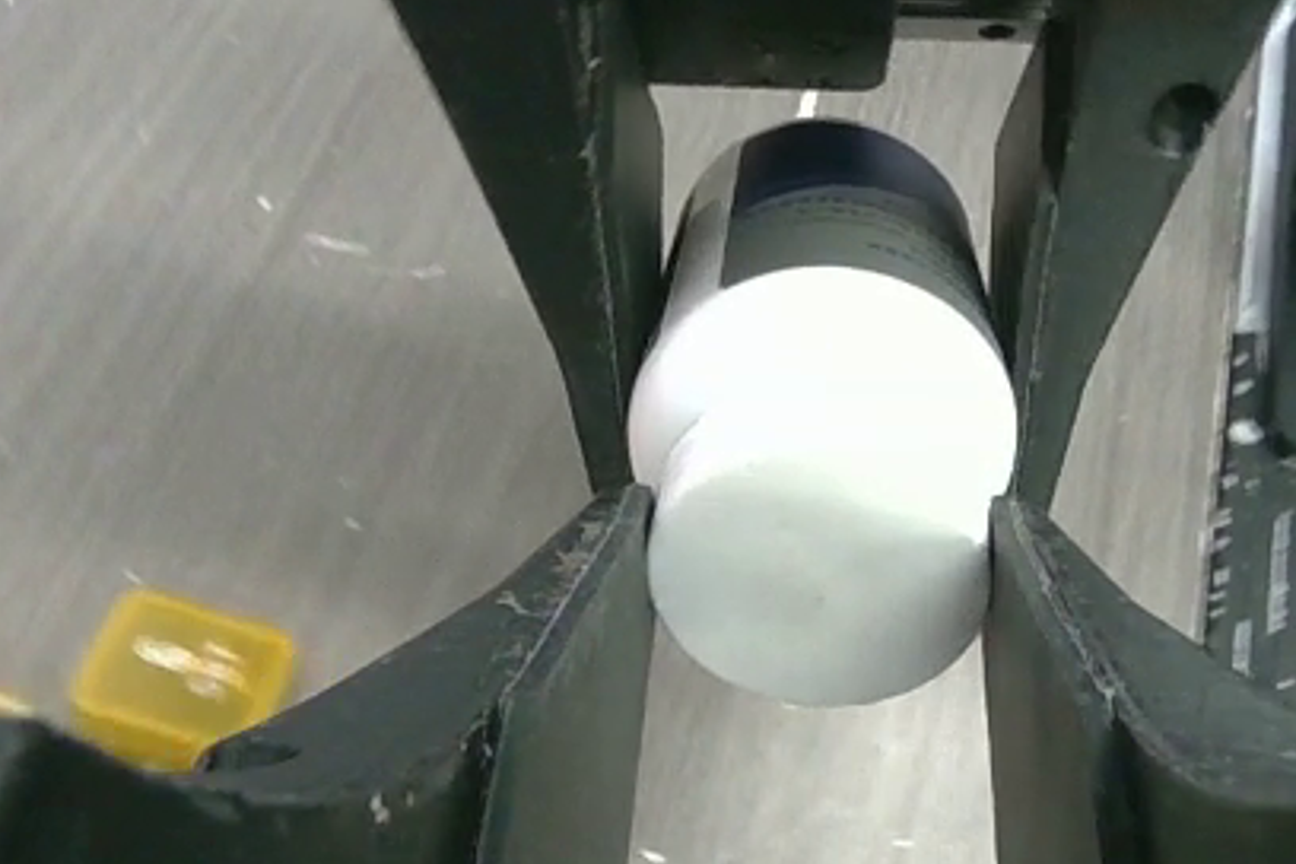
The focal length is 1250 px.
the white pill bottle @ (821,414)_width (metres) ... 0.047
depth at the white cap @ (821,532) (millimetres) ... 137
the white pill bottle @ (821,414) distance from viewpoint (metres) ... 0.134
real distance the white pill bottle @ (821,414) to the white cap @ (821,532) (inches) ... 0.5
